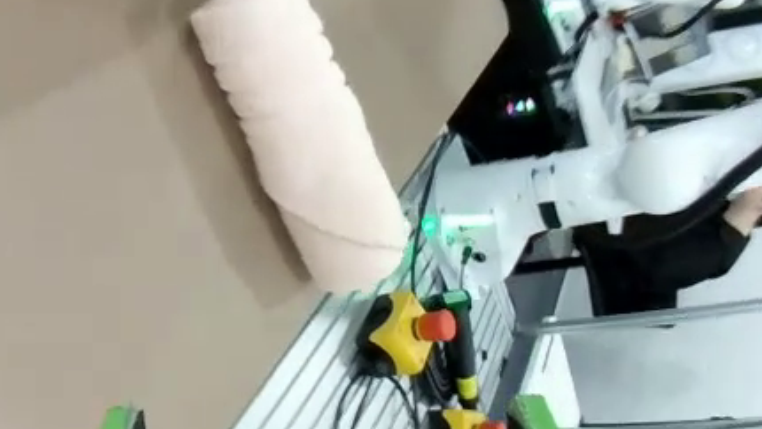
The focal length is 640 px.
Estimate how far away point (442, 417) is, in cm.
85.5
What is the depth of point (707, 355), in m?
2.49
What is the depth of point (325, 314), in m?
0.70
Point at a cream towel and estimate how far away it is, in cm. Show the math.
Position in the image: (302, 132)
Endpoints: (253, 159), (361, 111)
Size in pixels = sqrt((361 - 253)^2 + (159 - 111)^2) = 118 px
True size ≈ 7.7 cm
Distance = focal length * true size / size in pixels = 640 * 7.7 / 118 = 41.8 cm
